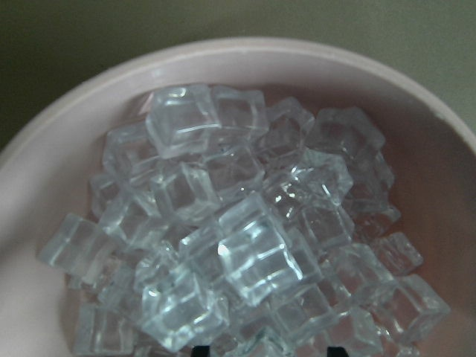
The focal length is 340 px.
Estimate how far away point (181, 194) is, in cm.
14.9
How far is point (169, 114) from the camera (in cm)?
13.2
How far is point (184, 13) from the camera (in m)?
0.183
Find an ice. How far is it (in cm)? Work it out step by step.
Pixel: (182, 120)
Opposite edges: (147, 126), (216, 114)
Apparent size = sqrt((216 - 147)^2 + (126 - 114)^2) = 70 px
Real size ≈ 2.8 cm
Distance from the camera = focal length * real size / apparent size = 340 * 2.8 / 70 = 13.6 cm
